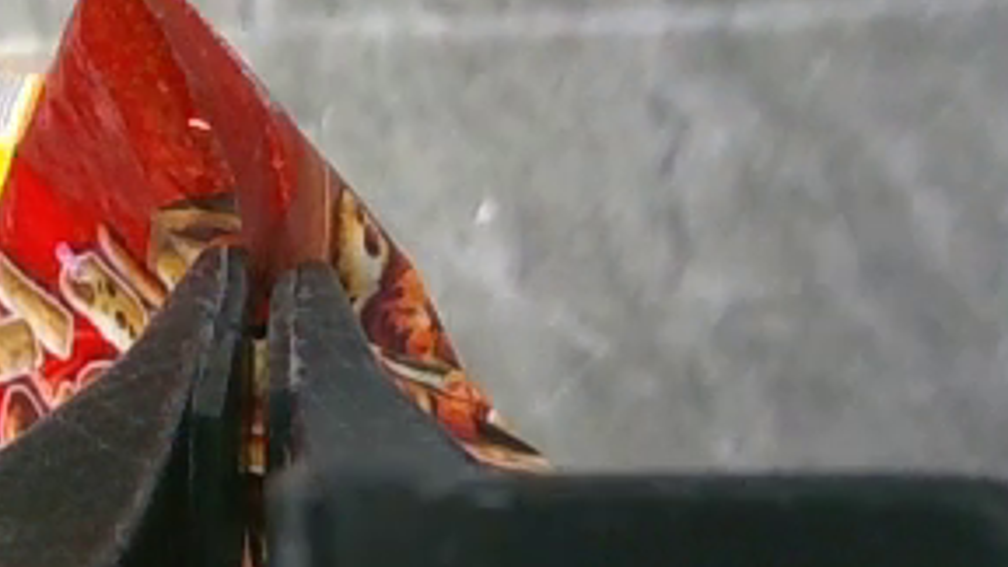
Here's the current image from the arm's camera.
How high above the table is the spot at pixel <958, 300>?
About 0.0 centimetres.
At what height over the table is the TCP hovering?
About 20.9 centimetres.
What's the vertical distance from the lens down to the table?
About 35.7 centimetres.
